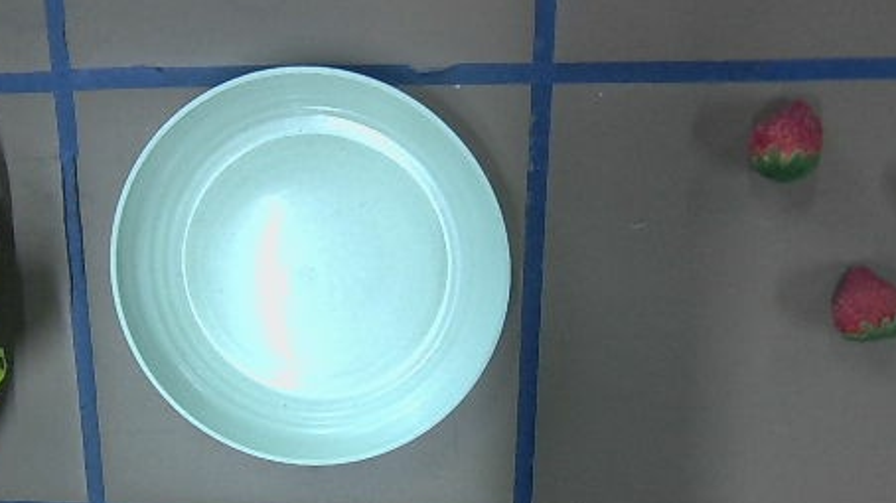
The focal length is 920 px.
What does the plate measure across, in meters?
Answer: About 0.198 m
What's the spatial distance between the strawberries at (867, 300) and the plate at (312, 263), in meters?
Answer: About 0.268 m
